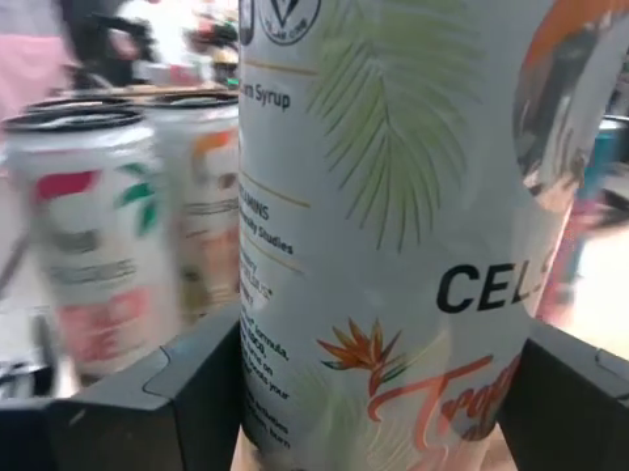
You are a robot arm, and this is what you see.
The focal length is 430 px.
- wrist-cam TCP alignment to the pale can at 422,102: Right: 0.1cm; up: 5.4cm
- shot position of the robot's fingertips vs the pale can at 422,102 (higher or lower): Lower
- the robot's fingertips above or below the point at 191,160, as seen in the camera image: Below
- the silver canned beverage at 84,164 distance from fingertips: 11.9cm
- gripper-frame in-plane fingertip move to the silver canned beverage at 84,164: Left: 9.9cm; up: 2.8cm
